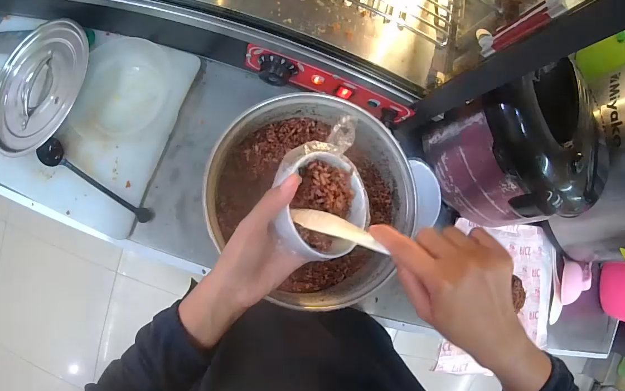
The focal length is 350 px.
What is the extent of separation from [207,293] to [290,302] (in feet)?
0.29

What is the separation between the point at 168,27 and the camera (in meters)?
0.44

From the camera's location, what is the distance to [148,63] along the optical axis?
16.95 inches

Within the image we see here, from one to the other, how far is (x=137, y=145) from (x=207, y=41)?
18.6cm

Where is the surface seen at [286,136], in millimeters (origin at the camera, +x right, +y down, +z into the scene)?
(-31, -73, 424)

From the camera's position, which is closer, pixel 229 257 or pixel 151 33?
pixel 229 257

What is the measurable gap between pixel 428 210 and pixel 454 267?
28.8 centimetres

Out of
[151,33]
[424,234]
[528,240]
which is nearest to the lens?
[424,234]

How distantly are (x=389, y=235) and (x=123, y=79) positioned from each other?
0.41 m

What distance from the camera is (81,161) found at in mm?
401

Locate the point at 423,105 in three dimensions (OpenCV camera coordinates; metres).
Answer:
(0.150, -0.119, 0.434)

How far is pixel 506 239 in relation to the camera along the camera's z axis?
56.1cm

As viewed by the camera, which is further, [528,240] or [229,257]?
[528,240]

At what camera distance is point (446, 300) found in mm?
221

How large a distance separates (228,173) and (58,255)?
1152mm

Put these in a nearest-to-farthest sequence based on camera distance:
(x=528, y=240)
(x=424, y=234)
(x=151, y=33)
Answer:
(x=424, y=234)
(x=151, y=33)
(x=528, y=240)

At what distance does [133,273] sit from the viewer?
1180 millimetres

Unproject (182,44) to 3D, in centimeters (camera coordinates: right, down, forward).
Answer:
(-18.8, -22.7, 45.2)

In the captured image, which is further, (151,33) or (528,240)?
(528,240)

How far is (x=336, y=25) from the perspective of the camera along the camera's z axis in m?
0.40

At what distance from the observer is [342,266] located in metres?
0.44

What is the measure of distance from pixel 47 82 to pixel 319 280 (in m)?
0.50

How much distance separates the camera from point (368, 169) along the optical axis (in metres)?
0.44
